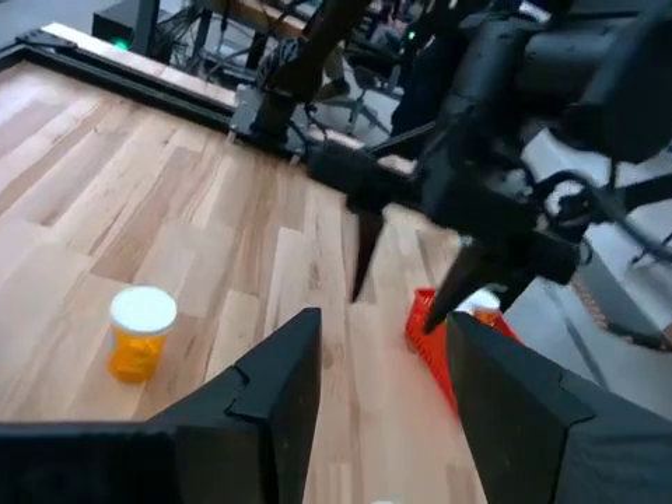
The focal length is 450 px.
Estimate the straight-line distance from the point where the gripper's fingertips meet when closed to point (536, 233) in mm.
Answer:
213

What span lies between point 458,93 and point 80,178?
438 millimetres

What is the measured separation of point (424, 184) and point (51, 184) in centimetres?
42.4

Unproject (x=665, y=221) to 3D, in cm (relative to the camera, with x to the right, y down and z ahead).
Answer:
(283.4, -26.0, 378.4)

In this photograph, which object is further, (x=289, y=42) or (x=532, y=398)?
(x=289, y=42)

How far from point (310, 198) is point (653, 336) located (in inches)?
123.51

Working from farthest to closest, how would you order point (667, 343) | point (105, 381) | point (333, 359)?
1. point (667, 343)
2. point (333, 359)
3. point (105, 381)

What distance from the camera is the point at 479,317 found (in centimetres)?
51.6

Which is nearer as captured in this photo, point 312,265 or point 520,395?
point 520,395

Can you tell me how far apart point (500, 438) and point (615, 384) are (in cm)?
271.1

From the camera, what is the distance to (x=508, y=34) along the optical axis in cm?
26.1

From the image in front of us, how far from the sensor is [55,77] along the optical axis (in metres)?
0.666

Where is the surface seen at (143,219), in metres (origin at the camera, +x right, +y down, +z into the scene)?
(-0.213, -0.037, 0.509)

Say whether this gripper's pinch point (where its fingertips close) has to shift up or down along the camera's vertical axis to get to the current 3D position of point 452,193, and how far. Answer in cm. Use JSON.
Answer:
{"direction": "up", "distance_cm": 5.1}

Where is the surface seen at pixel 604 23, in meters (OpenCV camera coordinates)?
(0.129, -0.110, 0.213)

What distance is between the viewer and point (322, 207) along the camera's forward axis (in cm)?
68.3

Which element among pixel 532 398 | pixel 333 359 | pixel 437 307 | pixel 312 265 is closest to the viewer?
pixel 532 398

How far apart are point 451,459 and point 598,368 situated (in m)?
2.351

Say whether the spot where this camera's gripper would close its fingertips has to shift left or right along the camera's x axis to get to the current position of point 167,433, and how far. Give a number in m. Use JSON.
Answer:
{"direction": "left", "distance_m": 0.026}

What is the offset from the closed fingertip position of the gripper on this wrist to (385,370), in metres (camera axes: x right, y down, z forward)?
(0.039, 0.105, 0.367)

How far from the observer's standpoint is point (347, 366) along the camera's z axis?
459 mm

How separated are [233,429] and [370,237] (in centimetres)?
25.6

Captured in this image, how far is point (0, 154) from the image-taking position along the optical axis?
49.7 cm

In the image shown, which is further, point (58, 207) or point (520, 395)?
point (58, 207)

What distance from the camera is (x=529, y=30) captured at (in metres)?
0.258

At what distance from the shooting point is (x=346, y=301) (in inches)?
21.15

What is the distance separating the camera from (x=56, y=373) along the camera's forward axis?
1.117ft
